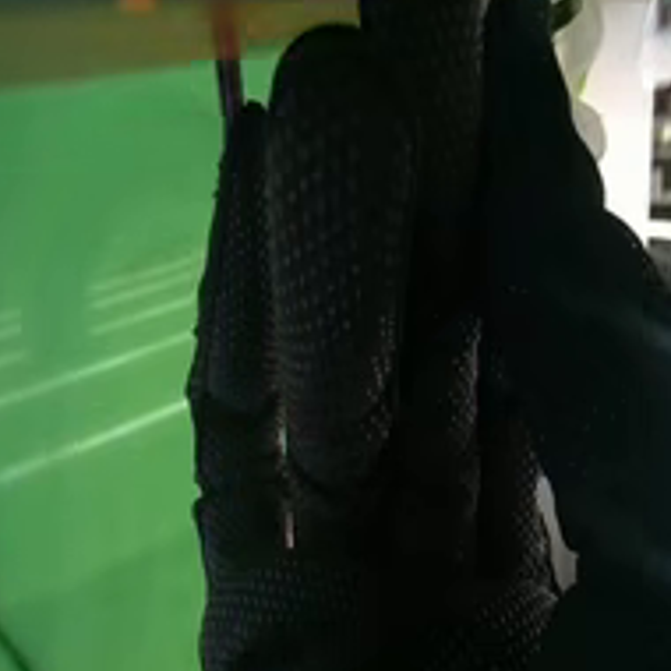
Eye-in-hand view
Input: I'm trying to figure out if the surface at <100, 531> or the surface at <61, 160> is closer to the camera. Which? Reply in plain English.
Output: Between the surface at <100, 531> and the surface at <61, 160>, the one that comes first in depth is the surface at <61, 160>.
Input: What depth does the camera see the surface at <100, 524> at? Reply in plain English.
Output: The surface at <100, 524> sits 122.0 centimeters from the camera.
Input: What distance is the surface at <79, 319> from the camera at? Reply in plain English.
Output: The range from the camera to the surface at <79, 319> is 111.4 centimeters.
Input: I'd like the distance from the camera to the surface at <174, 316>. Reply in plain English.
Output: The distance between the lens and the surface at <174, 316> is 119.8 centimeters.
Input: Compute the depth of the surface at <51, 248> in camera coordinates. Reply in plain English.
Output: The camera sees the surface at <51, 248> at a depth of 106.6 centimeters.
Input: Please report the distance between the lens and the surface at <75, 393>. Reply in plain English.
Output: The estimated depth of the surface at <75, 393> from the camera is 114.1 centimeters.
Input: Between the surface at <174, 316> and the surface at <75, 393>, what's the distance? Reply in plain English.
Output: A string stretched from the surface at <174, 316> to the surface at <75, 393> would measure 27.9 centimeters.
